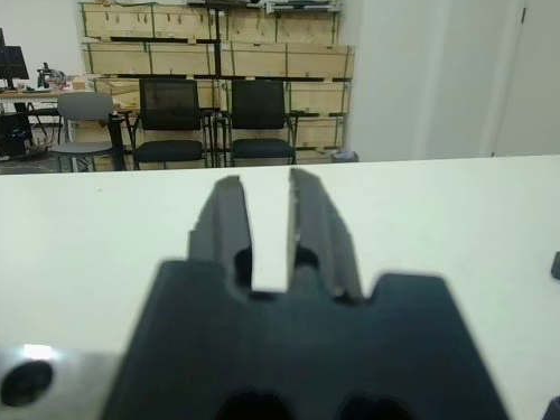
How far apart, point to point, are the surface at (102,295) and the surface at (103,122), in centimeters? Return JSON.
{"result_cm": 234}
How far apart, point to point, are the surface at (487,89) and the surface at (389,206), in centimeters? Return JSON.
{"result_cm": 241}
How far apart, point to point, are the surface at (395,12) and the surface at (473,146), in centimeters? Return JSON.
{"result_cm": 112}
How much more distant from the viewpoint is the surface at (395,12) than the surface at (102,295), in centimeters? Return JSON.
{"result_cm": 205}
